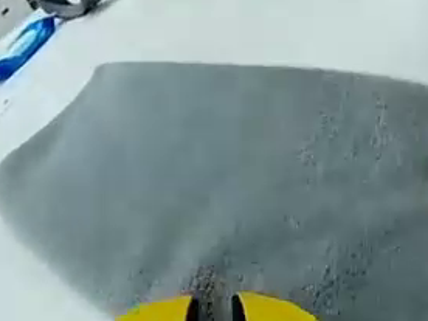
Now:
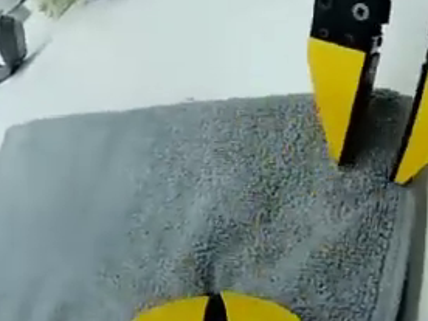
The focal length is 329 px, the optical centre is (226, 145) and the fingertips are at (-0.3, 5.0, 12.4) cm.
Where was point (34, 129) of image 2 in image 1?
[136, 69]
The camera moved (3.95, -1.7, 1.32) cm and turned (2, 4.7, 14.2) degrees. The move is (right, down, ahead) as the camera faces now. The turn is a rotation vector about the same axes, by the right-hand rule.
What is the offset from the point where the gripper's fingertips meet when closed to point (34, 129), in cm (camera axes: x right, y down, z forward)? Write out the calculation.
Same point in image 1: (136, 69)
Lens distortion: too large to triangulate
Depth ≈ 27.9 cm
Right of the camera ≈ -18.5 cm
Down from the camera ≈ -1.6 cm
From the fingertips = (right, down, depth) - fingertips = (-18.5, -1.6, 27.9) - (-0.3, 5.0, 12.4) = (-18.2, -6.6, 15.5) cm
Would the fingertips close on that exact spot? no
